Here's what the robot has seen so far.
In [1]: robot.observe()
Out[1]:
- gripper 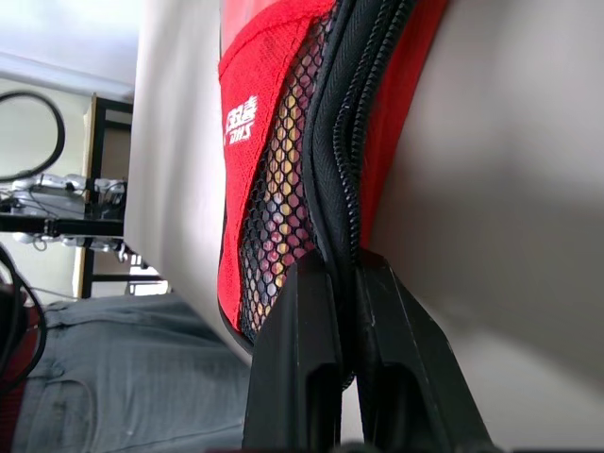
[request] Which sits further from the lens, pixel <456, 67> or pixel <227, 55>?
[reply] pixel <227, 55>
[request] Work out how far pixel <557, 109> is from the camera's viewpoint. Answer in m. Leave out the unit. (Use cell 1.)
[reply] 0.078
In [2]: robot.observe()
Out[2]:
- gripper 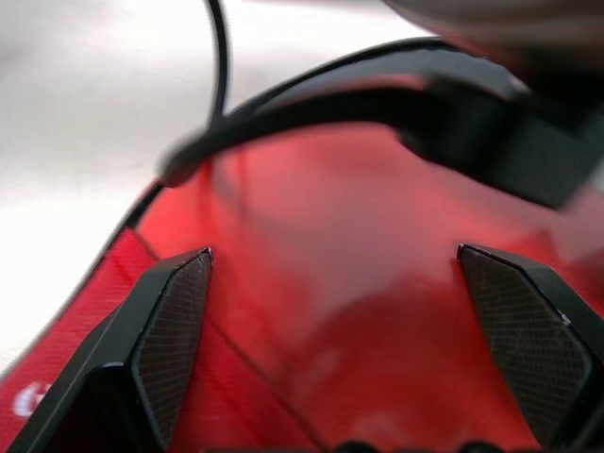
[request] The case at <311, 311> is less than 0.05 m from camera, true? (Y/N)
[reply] N
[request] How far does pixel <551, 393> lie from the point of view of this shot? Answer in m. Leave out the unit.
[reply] 0.067
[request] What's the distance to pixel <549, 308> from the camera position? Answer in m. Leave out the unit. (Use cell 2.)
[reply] 0.067
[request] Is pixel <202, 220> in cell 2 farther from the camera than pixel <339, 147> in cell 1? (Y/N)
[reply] Y
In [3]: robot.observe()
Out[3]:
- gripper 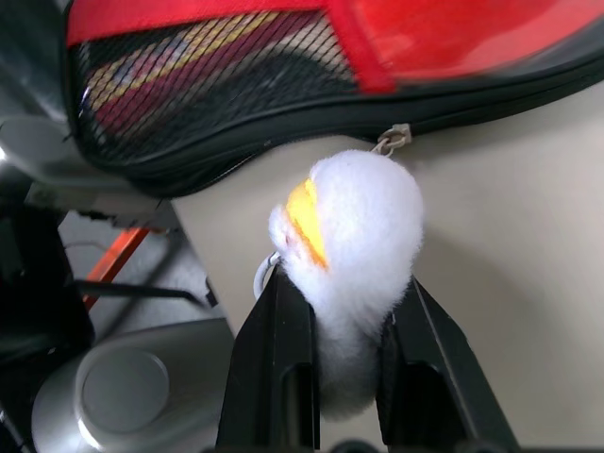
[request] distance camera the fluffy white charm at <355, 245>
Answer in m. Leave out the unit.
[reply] 0.066
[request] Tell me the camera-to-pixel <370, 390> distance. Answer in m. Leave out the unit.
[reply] 0.072
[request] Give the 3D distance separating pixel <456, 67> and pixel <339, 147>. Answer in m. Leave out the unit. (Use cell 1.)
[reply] 0.040
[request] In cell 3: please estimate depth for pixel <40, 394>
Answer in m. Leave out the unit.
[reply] 0.265
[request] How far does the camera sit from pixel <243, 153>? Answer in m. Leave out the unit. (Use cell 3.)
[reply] 0.149
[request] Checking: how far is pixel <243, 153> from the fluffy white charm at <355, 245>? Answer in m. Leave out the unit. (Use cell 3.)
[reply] 0.094
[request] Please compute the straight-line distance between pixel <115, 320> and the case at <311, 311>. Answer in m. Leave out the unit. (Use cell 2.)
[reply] 0.046
